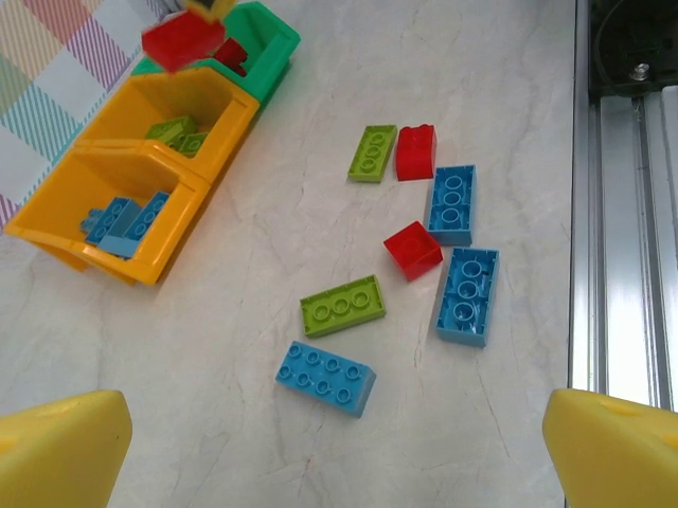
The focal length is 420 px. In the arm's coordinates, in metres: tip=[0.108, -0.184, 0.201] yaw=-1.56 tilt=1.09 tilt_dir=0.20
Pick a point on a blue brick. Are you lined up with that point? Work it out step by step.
Blue brick: at (450, 217)
Spot straight below the gripper: (447, 488)
Gap right in the picture ≈ 0.033 m
Gap up in the picture ≈ 0.183 m
Picture right, in the arm's axes = (cos(yaw), sin(yaw)) = (cos(-1.56), sin(-1.56)) = (0.011, -1.000)
Picture up, in the arm's axes = (-sin(yaw), cos(yaw)) = (1.000, 0.011)
Move = gap right × picture right + gap up × picture up = 0.033 × (0.011, -1.000) + 0.183 × (1.000, 0.011) = (0.183, -0.031) m
Goal = tip + move = (0.108, -0.184) + (0.183, -0.031) = (0.291, -0.215) m
Distance to move = √(0.183² + (-0.031)²) = 0.186 m
Lined up (within 0.02 m)? 0.186 ≥ 0.02, so no
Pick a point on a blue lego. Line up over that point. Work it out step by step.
Blue lego: at (340, 381)
Spot straight below the gripper: (447, 488)
Gap right in the picture ≈ -0.058 m
Gap up in the picture ≈ 0.064 m
Picture right, in the arm's axes = (cos(yaw), sin(yaw)) = (cos(-1.56), sin(-1.56)) = (0.011, -1.000)
Picture up, in the arm's axes = (-sin(yaw), cos(yaw)) = (1.000, 0.011)
Move = gap right × picture right + gap up × picture up = -0.058 × (0.011, -1.000) + 0.064 × (1.000, 0.011) = (0.063, 0.059) m
Goal = tip + move = (0.108, -0.184) + (0.063, 0.059) = (0.171, -0.125) m
Distance to move = √(0.063² + 0.059²) = 0.086 m
Lined up before moving (within 0.02 m)? 0.086 ≥ 0.02, so no
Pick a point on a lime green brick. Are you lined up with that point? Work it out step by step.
Lime green brick: at (352, 304)
Spot straight below the gripper: (447, 488)
Gap right in the picture ≈ -0.051 m
Gap up in the picture ≈ 0.126 m
Picture right, in the arm's axes = (cos(yaw), sin(yaw)) = (cos(-1.56), sin(-1.56)) = (0.011, -1.000)
Picture up, in the arm's axes = (-sin(yaw), cos(yaw)) = (1.000, 0.011)
Move = gap right × picture right + gap up × picture up = -0.051 × (0.011, -1.000) + 0.126 × (1.000, 0.011) = (0.125, 0.052) m
Goal = tip + move = (0.108, -0.184) + (0.125, 0.052) = (0.233, -0.132) m
Distance to move = √(0.125² + 0.052²) = 0.135 m
Lined up (within 0.02 m)? 0.135 ≥ 0.02, so no
